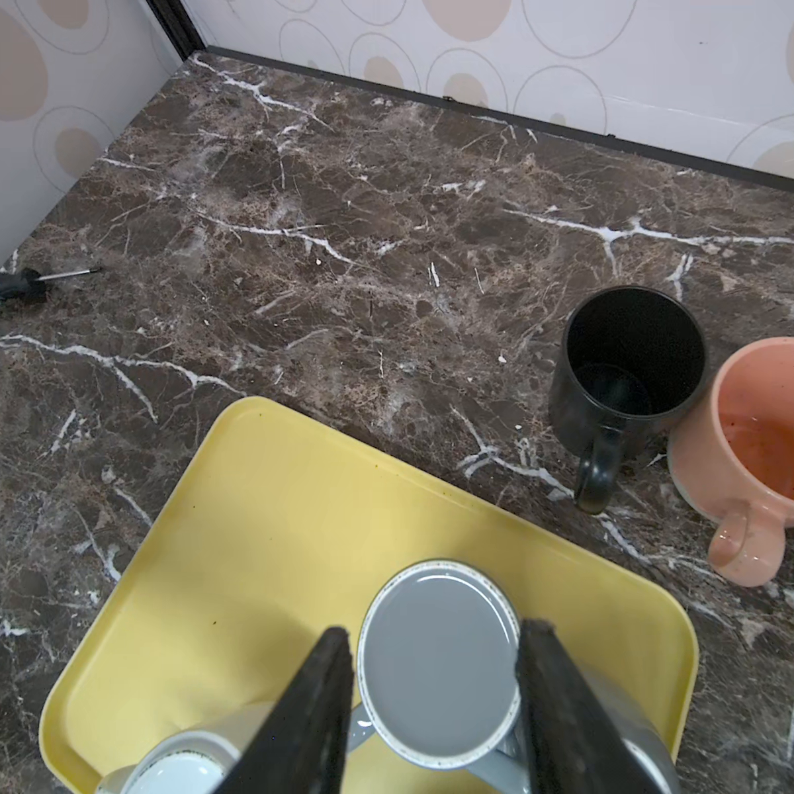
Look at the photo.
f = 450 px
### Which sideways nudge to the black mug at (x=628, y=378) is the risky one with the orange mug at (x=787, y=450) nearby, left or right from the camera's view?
right

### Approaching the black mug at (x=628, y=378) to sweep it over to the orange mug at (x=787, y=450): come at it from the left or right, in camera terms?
left

